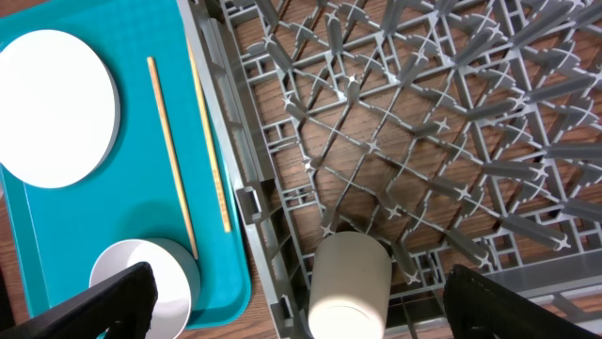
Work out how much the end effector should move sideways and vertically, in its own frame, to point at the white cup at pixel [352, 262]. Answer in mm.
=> Right by 43 millimetres, down by 100 millimetres.
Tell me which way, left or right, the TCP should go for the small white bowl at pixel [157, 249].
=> Left.
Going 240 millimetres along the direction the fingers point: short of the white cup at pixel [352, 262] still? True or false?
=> False.
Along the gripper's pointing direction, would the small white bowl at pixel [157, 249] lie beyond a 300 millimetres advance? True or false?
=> False.
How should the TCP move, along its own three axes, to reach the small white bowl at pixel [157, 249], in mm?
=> Left by 167 millimetres, down by 163 millimetres, forward by 212 millimetres.
